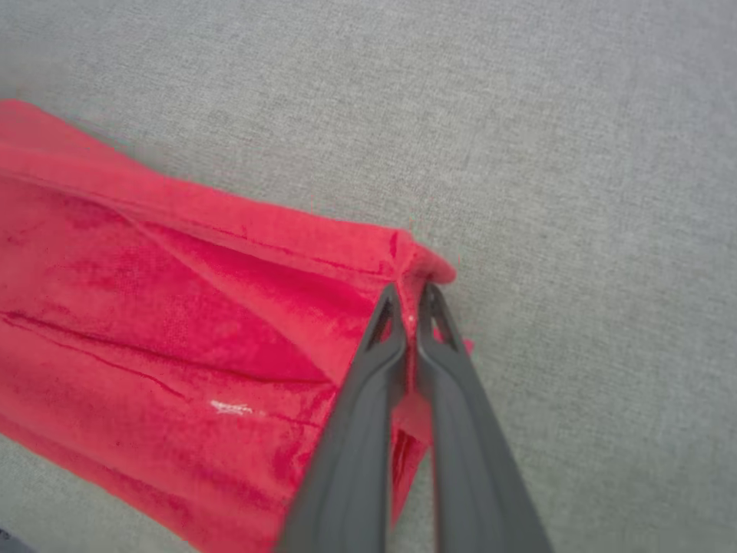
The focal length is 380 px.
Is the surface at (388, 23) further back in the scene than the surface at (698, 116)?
Yes.
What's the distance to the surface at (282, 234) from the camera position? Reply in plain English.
Its depth is about 0.173 metres.
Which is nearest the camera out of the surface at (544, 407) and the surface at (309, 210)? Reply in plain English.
The surface at (544, 407), I think.
